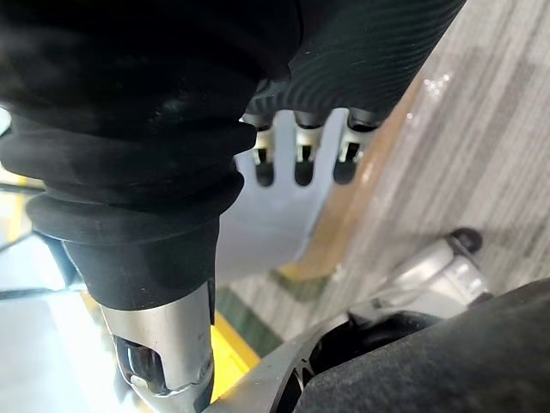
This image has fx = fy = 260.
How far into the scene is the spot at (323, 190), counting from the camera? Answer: Maybe 61.2cm.
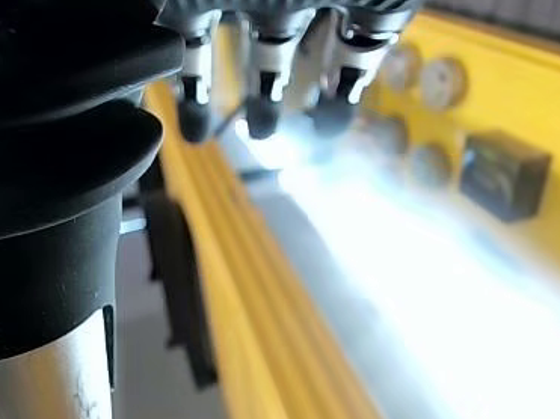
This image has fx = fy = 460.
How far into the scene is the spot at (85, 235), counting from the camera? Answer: Maybe 6.6cm.
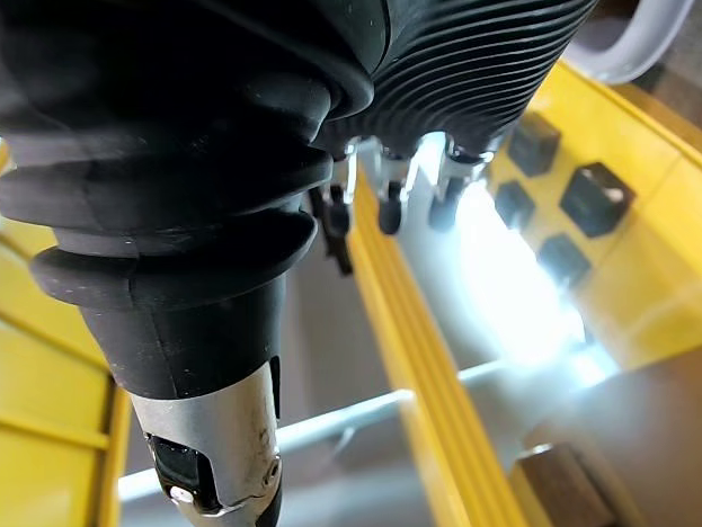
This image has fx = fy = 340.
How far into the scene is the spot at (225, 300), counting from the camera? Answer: Maybe 6.5cm.
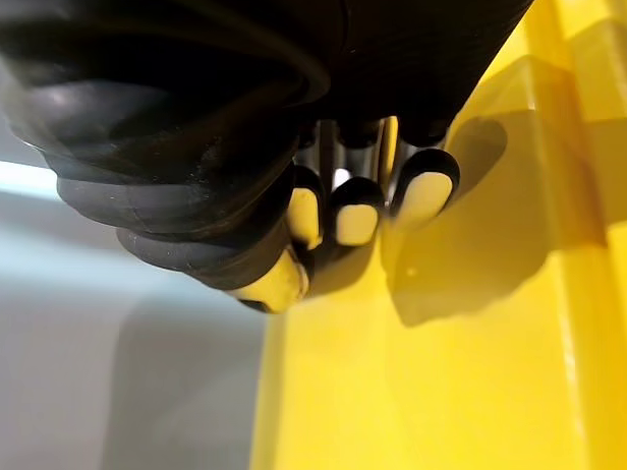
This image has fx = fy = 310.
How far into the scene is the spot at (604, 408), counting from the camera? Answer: Maybe 8.2cm.
